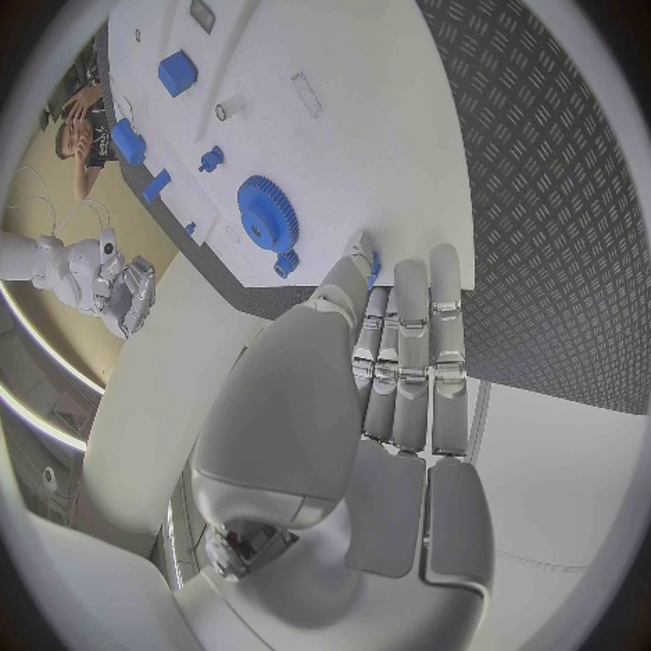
Question: what depth is pixel <240, 344> at
Answer: 150.6 centimetres

Question: Could you estimate how much farther pixel <282, 150> is from the camera than pixel <465, 200>?
Answer: 2.9 centimetres

Question: Which is at a greater distance from the camera, pixel <171, 435> or pixel <382, 129>?
Answer: pixel <171, 435>

Question: How much more depth does pixel <176, 401> have than pixel <486, 251>?
Answer: 96.7 centimetres

Question: How far apart, point to point, are pixel <176, 401> and pixel <240, 344>?
Answer: 63.5 centimetres

